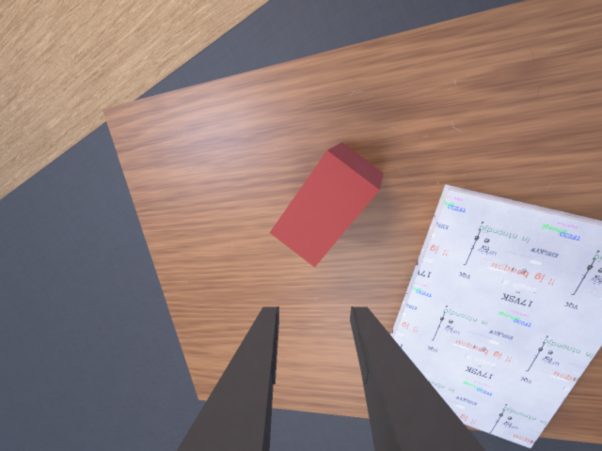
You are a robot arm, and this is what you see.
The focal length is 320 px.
Say the depth of the book @ (503, 309).
(1) 26.9 centimetres
(2) 39.6 centimetres
(1) 26.9 centimetres
Measure the block @ (327, 203) to the point at (596, 389), straight line.
(1) 30.2 centimetres
(2) 56.5 centimetres
(3) 105.6 centimetres
(4) 16.2 centimetres
(1) 30.2 centimetres
Checking: how far is the point at (250, 332) from my camera right now?
(1) 83.6 centimetres
(2) 24.0 centimetres
(3) 44.8 centimetres
(4) 12.9 centimetres
(4) 12.9 centimetres
In this picture, how far from the camera is the block @ (327, 203)?
(1) 14.3 centimetres
(2) 23.4 centimetres
(2) 23.4 centimetres
How far apart are the book @ (503, 309) and the point at (250, 332) in real space, point to point?
(1) 23.8 centimetres
(2) 16.0 centimetres
(1) 23.8 centimetres
